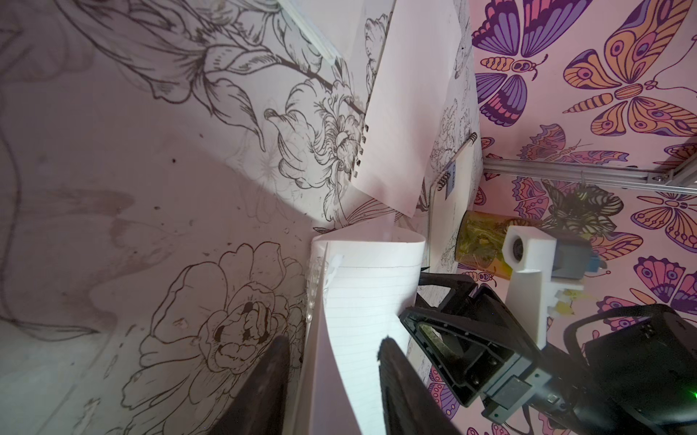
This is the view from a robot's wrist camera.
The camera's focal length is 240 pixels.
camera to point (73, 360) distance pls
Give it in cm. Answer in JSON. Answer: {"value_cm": 8.8}
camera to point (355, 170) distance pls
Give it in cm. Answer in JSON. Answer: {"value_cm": 20.5}
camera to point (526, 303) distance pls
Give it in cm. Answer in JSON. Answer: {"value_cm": 20.5}
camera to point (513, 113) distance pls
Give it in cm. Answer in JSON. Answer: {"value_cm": 57.6}
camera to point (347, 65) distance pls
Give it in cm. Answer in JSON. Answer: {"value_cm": 17.6}
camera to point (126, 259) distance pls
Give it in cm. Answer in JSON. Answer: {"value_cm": 9.5}
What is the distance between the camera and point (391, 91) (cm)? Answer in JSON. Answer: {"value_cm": 22.8}
